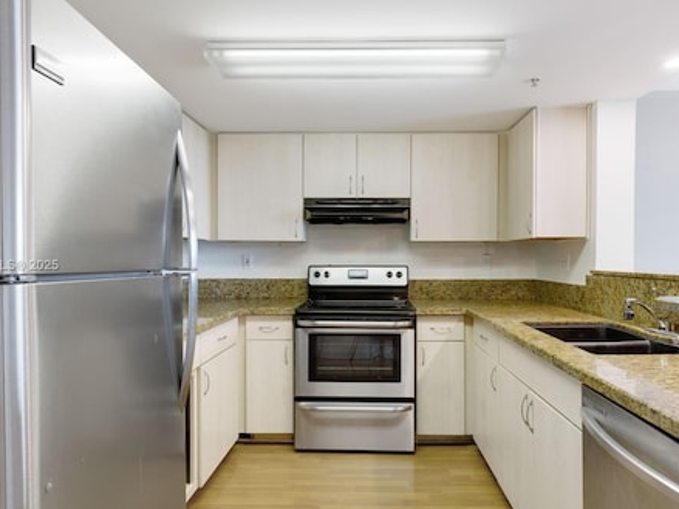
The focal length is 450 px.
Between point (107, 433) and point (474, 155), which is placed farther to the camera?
point (474, 155)

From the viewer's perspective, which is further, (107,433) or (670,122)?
(670,122)

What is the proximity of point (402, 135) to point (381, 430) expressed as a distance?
6.80 ft

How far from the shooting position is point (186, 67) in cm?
224

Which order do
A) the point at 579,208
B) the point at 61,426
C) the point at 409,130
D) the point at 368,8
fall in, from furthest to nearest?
the point at 409,130, the point at 579,208, the point at 368,8, the point at 61,426

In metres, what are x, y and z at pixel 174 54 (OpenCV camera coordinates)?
(-0.74, -0.90, 2.11)

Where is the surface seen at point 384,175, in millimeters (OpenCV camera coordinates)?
(335, -577, 3352)

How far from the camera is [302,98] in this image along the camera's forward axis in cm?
263

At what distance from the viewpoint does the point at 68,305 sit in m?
0.89

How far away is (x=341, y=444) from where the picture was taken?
292 cm

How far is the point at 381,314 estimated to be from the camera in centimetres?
298

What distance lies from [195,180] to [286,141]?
728 millimetres

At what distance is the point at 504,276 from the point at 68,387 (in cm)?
329

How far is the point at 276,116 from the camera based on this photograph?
118 inches

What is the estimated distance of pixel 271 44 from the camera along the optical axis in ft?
6.48

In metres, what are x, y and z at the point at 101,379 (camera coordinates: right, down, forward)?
(-0.51, 0.27, 0.99)

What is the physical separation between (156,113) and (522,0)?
1313 mm

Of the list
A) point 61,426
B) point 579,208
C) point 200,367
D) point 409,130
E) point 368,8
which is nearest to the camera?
point 61,426

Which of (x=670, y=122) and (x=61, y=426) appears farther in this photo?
(x=670, y=122)

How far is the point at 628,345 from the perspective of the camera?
1.87 m

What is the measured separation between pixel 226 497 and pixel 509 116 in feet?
9.26

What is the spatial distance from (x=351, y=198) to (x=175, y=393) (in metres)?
2.20

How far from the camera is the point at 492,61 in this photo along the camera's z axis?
2.01m
